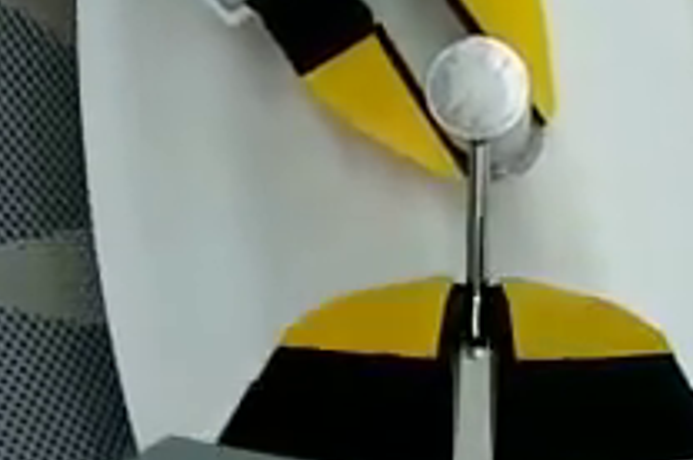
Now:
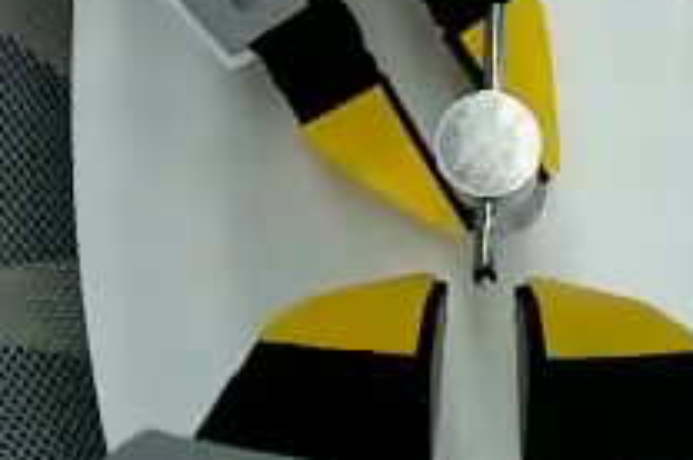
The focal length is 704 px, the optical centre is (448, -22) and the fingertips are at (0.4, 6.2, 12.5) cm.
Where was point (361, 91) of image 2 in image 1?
[357, 41]
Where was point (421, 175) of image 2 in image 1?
[417, 120]
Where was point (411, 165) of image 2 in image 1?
[407, 111]
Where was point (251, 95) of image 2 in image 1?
[251, 49]
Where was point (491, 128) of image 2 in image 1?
[481, 72]
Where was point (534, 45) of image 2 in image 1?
out of view
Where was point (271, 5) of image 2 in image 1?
out of view
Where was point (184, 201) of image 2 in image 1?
[193, 159]
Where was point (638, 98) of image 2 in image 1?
[630, 41]
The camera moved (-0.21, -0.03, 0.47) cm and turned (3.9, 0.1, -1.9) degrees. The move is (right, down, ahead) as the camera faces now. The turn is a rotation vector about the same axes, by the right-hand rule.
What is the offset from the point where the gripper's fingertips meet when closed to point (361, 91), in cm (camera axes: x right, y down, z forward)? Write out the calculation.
In image 1: (357, 41)
Lens distortion: small
Corrected for the turn = (357, 41) rotated by (-3.9, -0.1, 1.9) degrees = (352, 87)
Disparity in x = 352 - 361 = -9 px, too small to triangulate
Depth ≈ 15.4 cm
Right of the camera = (x - centre x) · depth / focal length = (361 - 448) · 15.4 / 704 = -1.9 cm
Down from the camera = (y - centre y) · depth / focal length = (91 - (-22)) · 15.4 / 704 = 2.5 cm
Offset = (right, down, depth) - fingertips = (-1.9, 2.5, 15.4) - (0.4, 6.2, 12.5) = (-2.3, -3.7, 2.9) cm
Between the fingers? no
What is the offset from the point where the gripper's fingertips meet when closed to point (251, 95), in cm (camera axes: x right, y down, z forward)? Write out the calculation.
In image 1: (251, 49)
Lens distortion: small
Corrected for the turn = (251, 49) rotated by (-3.9, -0.1, 1.9) degrees = (245, 91)
Disparity in x = 245 - 251 = -6 px, too small to triangulate
Depth ≈ 19.7 cm
Right of the camera ≈ -5.7 cm
Down from the camera ≈ 3.4 cm
Offset = (right, down, depth) - fingertips = (-5.7, 3.4, 19.7) - (0.4, 6.2, 12.5) = (-6.1, -2.8, 7.2) cm
Between the fingers? no
